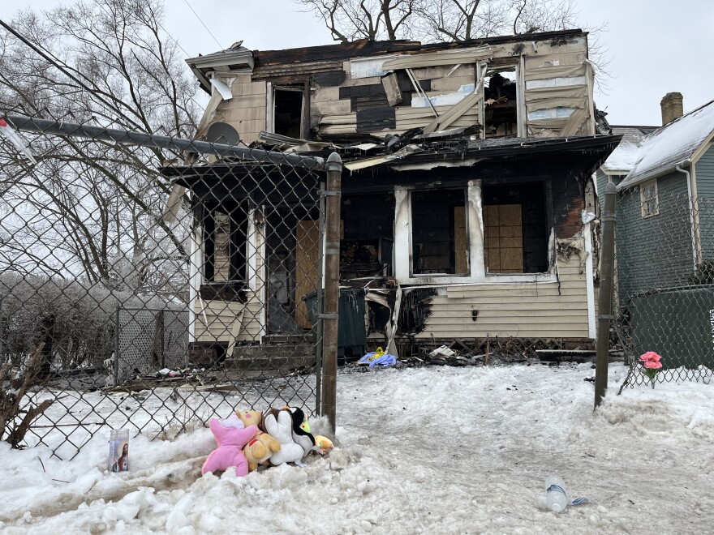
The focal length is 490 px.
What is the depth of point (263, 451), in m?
2.287
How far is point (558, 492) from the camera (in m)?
2.238
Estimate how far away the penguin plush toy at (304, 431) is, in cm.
242.2
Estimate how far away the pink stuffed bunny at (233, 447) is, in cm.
230.9
